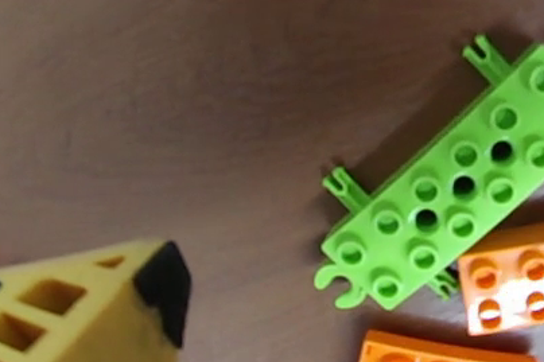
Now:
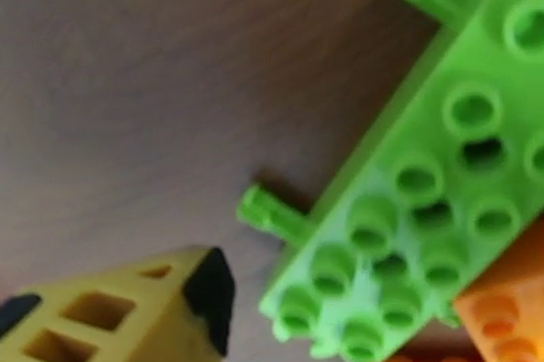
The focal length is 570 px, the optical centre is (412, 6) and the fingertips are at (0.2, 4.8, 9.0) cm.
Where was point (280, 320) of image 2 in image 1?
[337, 256]
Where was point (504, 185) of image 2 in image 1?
[513, 170]
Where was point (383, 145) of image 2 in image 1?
[447, 136]
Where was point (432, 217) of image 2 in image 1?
[464, 187]
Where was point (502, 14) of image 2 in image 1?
[530, 71]
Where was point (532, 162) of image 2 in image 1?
[531, 158]
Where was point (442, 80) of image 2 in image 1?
[492, 101]
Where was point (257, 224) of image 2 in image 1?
[336, 188]
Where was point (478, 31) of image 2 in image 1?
[516, 79]
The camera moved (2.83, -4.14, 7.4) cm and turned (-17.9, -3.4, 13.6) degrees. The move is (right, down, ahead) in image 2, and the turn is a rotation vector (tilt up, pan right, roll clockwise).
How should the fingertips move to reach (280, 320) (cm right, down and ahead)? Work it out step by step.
In image 1: (337, 256)
Lens distortion: too large to triangulate
Depth ≈ 10.4 cm
Right of the camera ≈ -2.8 cm
Down from the camera ≈ 6.7 cm
Offset = (right, down, depth) - fingertips = (-2.8, 6.7, 10.4) - (0.2, 4.8, 9.0) = (-3.0, 1.9, 1.4) cm
If I closed now, would that point be between the fingertips? no
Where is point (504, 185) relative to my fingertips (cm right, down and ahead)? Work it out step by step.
In image 1: (513, 170)
Lens distortion: small
Corrected for the turn = (513, 170) rotated by (17.9, 3.4, -13.6) degrees = (559, -41)
Disparity in y = -41 - 185 = -226 px
Pixels from centre = -41 - 6 = -47 px
Depth = (focal length · move down - pixels from centre · move ahead) / disparity = (570 · (-4.14) - (-47) · 7.4) / (-226) = (-2359.8 - (-347.8)) / (-226) = -2012 / (-226) = 8.9 cm
Right of the camera = (x - centre x) · depth / focal length = (504 - 412) · 8.9 / 570 = 1.4 cm
Down from the camera = (y - centre y) · depth / focal length = (185 - 6) · 8.9 / 570 = 2.8 cm
Offset = (right, down, depth) - fingertips = (1.4, 2.8, 8.9) - (0.2, 4.8, 9.0) = (1.2, -2.0, -0.1) cm
If I closed now, would that point be between the fingertips? maybe
